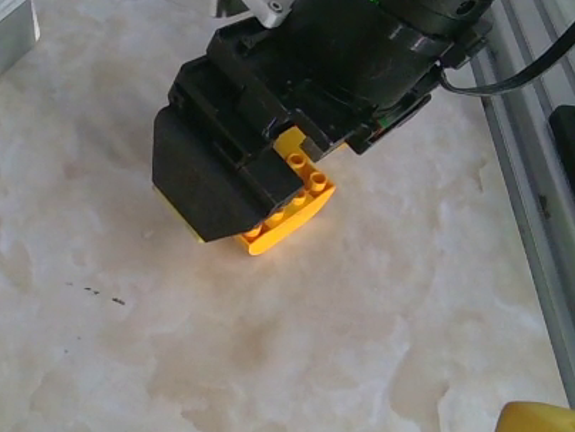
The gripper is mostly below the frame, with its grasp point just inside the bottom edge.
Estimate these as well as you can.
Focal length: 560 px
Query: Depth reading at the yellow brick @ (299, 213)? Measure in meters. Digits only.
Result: 0.286
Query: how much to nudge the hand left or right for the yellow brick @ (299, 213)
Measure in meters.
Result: right 0.043
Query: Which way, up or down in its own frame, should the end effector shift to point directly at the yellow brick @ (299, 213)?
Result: down
